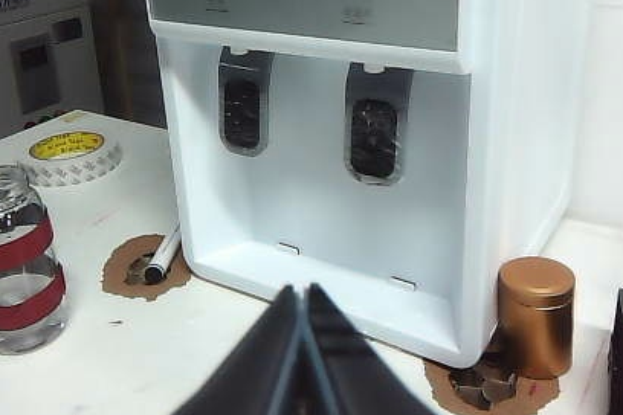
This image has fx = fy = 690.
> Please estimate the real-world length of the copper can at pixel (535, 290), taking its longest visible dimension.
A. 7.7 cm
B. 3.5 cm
A
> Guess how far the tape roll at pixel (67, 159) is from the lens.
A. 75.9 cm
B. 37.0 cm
A
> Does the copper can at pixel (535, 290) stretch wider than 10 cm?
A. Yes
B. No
B
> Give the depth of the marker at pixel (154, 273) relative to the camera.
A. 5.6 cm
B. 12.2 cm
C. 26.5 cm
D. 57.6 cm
D
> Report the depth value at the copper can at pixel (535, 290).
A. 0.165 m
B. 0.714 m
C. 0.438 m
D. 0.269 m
C
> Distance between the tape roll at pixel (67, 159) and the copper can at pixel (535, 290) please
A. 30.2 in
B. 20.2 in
B
